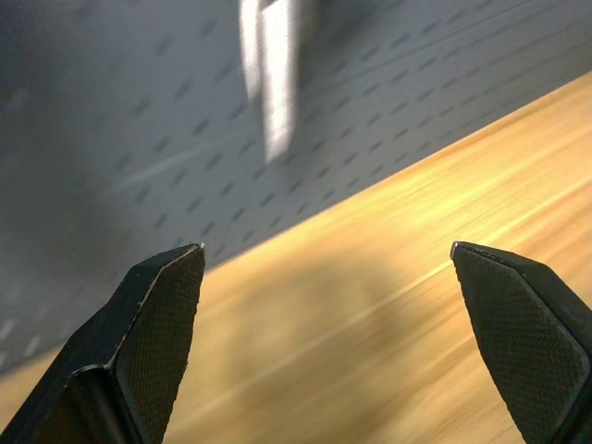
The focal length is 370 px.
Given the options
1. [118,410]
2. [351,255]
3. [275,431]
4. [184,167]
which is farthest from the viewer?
[351,255]

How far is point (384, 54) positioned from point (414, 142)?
0.091m

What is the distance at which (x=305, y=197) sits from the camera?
29.0 centimetres

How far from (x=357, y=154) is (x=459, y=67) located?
10.2cm

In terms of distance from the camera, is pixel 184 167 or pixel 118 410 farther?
pixel 184 167

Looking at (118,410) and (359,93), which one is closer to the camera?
(118,410)

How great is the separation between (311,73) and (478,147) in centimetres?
18.2

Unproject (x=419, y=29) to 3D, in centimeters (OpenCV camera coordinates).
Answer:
(8.4, -13.0, 24.1)

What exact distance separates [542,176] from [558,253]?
0.255 ft

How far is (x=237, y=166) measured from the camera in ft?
0.806

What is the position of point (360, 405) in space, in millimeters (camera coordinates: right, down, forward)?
(36, 100, 198)

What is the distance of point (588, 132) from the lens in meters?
0.306

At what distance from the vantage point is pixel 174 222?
0.253m

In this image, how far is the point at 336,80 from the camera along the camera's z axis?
23.8cm

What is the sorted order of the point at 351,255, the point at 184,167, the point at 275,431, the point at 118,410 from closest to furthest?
the point at 118,410, the point at 275,431, the point at 184,167, the point at 351,255

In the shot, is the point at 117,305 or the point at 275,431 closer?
the point at 117,305

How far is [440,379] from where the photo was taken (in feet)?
0.651

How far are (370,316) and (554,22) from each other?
0.283 m

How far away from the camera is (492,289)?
0.085 m

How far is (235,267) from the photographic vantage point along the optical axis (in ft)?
0.926

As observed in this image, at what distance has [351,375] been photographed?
210 millimetres

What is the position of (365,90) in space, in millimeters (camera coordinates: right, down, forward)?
(50, -93, 253)

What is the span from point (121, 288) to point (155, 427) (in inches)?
1.09
